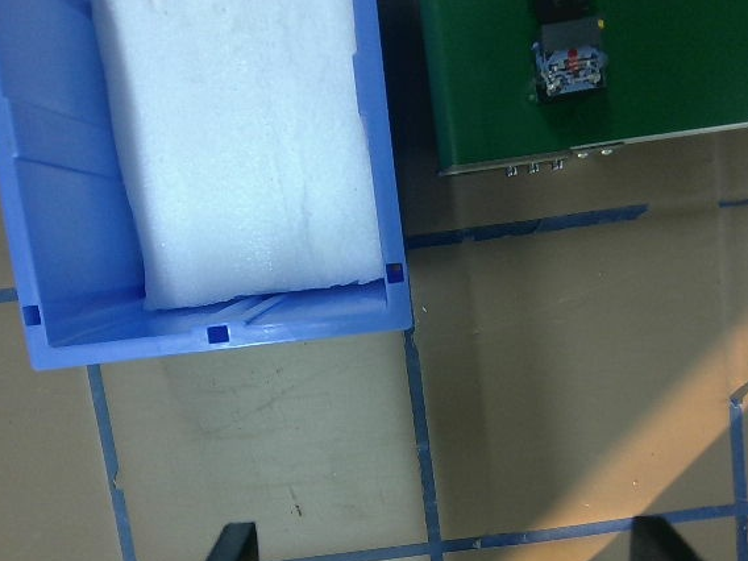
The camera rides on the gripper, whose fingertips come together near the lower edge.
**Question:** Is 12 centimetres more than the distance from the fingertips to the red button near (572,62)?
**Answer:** No

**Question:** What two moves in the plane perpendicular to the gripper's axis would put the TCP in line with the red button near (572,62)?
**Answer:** 9.1 centimetres to the right / 18.2 centimetres up

